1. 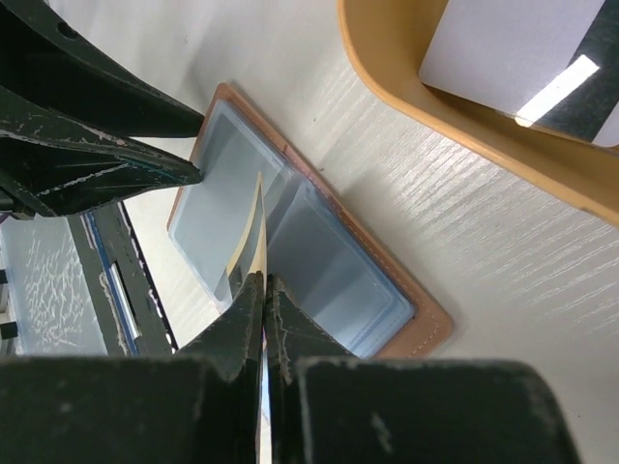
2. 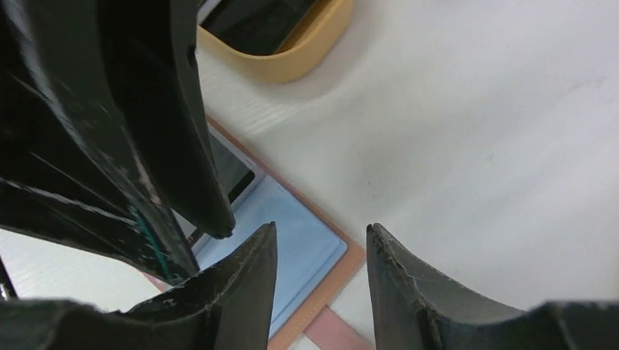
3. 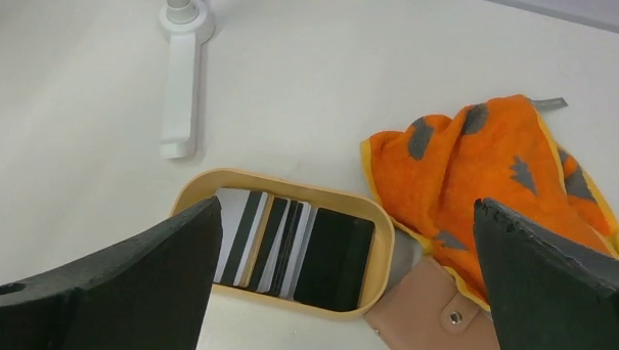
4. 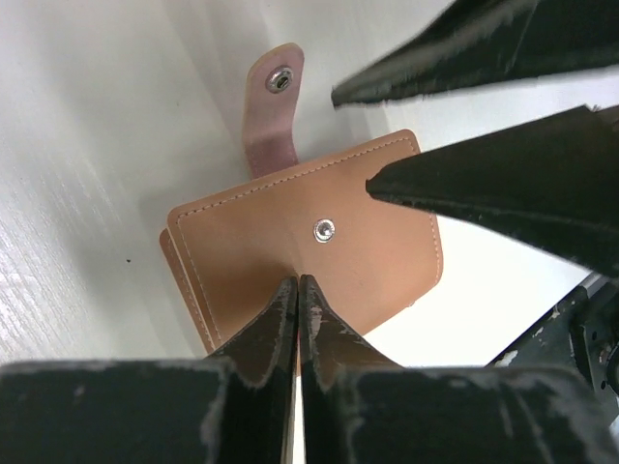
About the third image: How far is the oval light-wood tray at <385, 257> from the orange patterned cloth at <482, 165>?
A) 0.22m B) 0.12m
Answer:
B
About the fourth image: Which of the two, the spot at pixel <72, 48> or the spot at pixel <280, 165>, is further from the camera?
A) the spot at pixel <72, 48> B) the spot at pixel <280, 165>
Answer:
B
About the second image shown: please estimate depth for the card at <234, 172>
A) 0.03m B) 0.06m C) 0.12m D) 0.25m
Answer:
D
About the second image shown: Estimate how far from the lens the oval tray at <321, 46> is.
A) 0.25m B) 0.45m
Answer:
A
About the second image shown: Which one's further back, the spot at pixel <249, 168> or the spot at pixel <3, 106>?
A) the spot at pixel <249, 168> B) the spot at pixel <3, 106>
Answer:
A
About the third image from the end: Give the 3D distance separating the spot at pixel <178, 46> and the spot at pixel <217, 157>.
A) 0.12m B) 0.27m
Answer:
A
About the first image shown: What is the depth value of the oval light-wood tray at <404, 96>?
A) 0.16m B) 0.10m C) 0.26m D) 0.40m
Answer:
B
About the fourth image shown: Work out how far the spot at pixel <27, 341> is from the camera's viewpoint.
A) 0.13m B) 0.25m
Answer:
A
